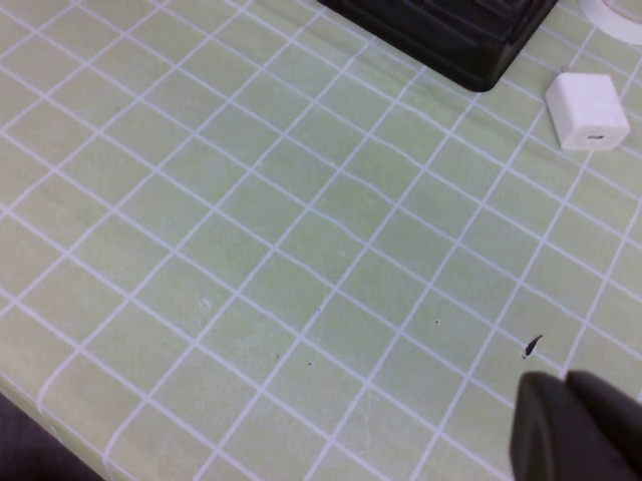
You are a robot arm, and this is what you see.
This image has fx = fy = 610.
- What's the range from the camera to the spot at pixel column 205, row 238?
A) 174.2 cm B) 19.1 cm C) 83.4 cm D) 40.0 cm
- D
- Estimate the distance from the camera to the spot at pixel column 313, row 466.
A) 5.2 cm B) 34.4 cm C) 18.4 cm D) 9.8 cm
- B
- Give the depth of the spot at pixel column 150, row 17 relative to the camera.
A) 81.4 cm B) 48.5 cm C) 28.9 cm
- B
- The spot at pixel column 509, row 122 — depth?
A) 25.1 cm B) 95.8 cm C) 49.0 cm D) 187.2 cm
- C
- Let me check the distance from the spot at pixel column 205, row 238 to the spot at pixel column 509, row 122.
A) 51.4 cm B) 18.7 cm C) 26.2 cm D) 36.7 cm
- C
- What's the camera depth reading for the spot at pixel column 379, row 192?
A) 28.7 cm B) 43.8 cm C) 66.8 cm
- B
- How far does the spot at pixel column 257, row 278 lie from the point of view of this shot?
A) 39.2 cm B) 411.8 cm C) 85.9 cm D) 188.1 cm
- A
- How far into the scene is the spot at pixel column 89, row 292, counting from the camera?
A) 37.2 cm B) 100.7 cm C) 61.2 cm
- A
